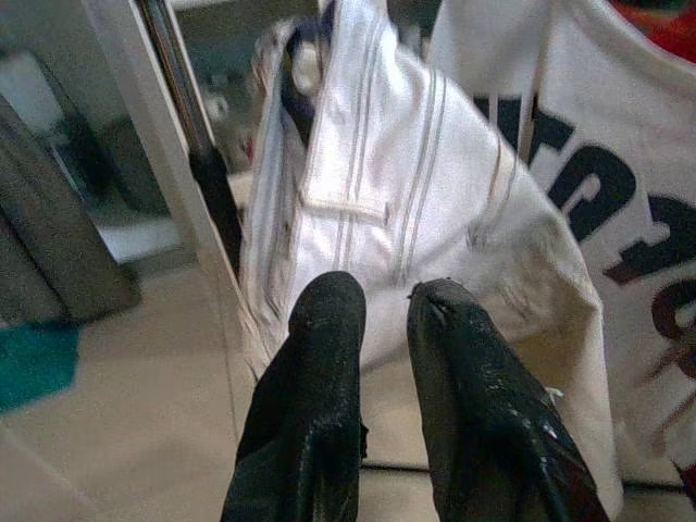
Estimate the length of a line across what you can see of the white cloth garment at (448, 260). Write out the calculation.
Actual size ≈ 24.7 cm
Endpoints: (242, 283), (577, 247)
Size in the image = √((577 − 242)² + (283 − 247)²) = 337 px
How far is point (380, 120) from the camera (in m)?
0.27
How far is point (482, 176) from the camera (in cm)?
25.2
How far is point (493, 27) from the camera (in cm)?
39.2
